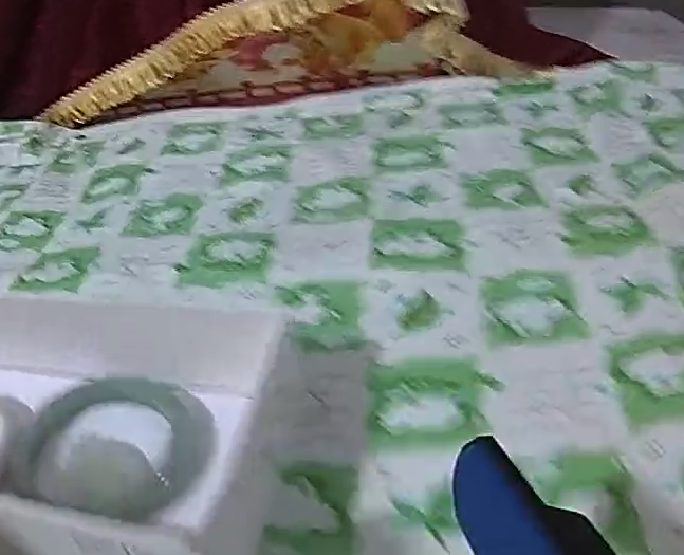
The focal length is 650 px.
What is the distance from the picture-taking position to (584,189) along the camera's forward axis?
1.097 ft

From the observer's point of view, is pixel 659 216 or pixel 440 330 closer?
pixel 440 330

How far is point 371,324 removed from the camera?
26.7cm

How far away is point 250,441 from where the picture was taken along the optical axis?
7.01 inches

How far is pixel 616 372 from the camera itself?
23.1 cm

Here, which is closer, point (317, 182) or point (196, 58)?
point (317, 182)

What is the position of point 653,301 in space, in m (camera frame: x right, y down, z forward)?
(0.136, 0.011, 0.258)

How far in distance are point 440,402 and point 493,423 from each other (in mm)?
21

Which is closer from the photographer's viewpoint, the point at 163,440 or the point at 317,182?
the point at 163,440

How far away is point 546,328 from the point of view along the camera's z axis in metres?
0.253

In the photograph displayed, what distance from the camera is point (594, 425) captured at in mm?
213

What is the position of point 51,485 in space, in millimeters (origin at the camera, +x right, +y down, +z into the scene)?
(-102, 77, 209)

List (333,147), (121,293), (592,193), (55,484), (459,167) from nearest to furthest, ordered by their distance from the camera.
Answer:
(55,484) → (121,293) → (592,193) → (459,167) → (333,147)

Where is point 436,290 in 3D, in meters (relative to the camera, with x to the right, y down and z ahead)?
(0.041, 0.005, 0.279)

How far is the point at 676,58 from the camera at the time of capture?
0.511 meters

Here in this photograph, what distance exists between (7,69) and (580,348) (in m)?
0.454

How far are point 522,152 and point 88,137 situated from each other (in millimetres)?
321

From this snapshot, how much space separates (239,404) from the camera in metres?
0.239

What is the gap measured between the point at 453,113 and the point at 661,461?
0.916ft

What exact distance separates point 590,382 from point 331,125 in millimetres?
261

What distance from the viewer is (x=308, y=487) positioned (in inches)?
8.19

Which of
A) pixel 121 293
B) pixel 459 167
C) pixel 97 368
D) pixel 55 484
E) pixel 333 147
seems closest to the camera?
pixel 55 484

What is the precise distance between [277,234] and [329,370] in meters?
0.100
